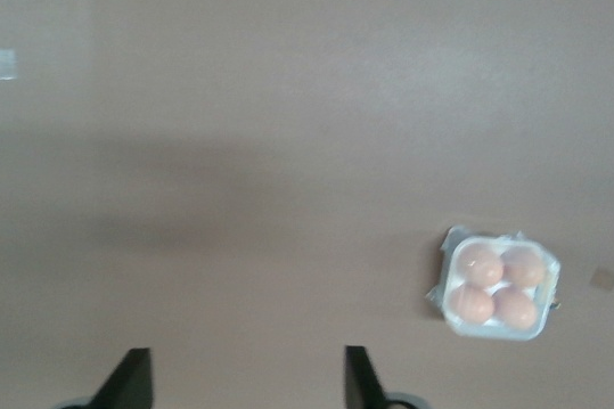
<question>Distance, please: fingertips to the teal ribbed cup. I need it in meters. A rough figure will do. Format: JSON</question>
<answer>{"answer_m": null}</answer>
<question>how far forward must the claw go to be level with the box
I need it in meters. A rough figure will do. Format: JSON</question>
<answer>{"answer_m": 0.29}</answer>
